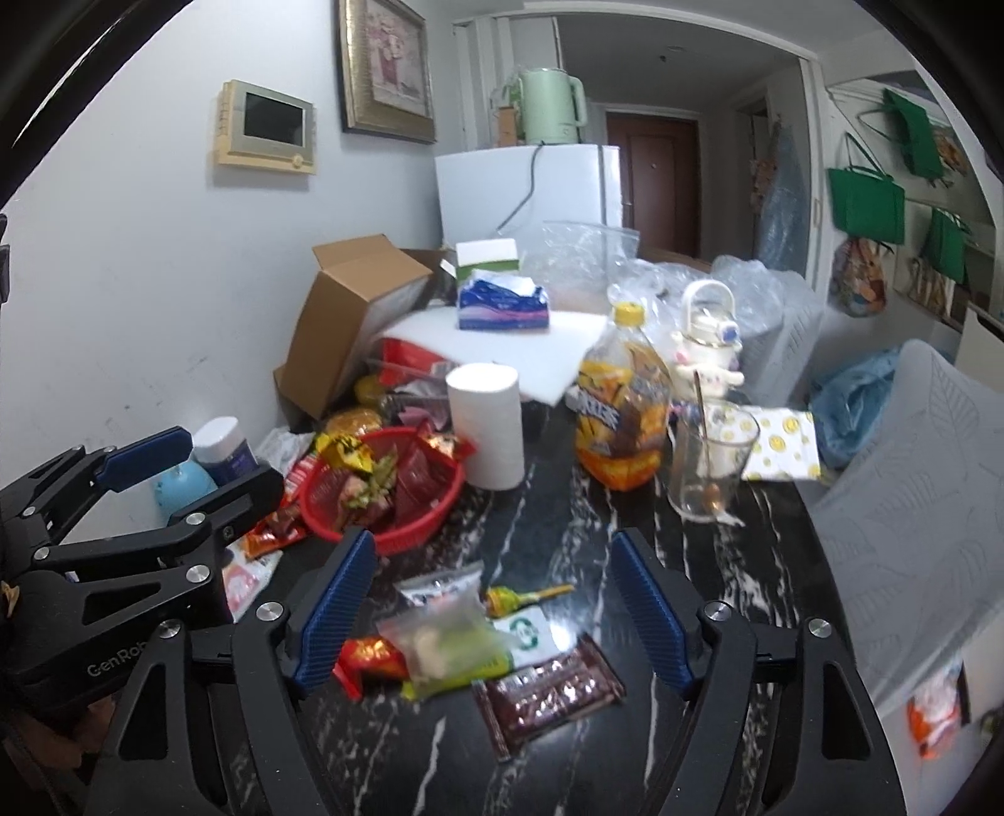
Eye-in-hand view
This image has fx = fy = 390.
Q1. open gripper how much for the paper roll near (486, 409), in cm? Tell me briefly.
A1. Edge to edge, the paper roll near (486, 409) spans 7.1 cm.

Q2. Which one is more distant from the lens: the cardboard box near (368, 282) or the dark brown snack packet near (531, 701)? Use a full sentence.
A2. Of the cardboard box near (368, 282) and the dark brown snack packet near (531, 701), the one farther from the camera is the cardboard box.

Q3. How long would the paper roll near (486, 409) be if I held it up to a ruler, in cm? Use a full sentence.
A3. The actual length of the paper roll near (486, 409) is close to 14.3 cm.

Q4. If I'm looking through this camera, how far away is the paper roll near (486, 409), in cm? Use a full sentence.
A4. The distance between the lens and the paper roll near (486, 409) is 38.2 cm.

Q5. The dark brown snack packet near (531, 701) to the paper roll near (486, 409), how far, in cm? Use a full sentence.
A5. In the real scene, the dark brown snack packet near (531, 701) and the paper roll near (486, 409) are separated by 26.6 cm, point to point.

